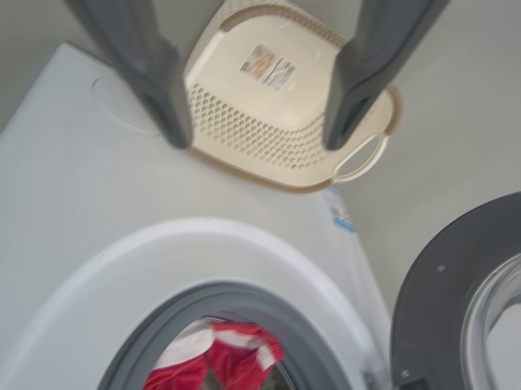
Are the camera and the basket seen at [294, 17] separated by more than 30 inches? No
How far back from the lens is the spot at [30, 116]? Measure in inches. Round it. Approx. 12 inches
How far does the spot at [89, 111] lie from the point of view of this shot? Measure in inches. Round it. Approx. 14 inches
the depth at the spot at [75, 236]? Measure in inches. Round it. Approx. 11 inches
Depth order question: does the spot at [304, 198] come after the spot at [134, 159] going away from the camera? Yes
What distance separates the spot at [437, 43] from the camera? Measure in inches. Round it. Approx. 19 inches
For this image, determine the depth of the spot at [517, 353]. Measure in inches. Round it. Approx. 14 inches
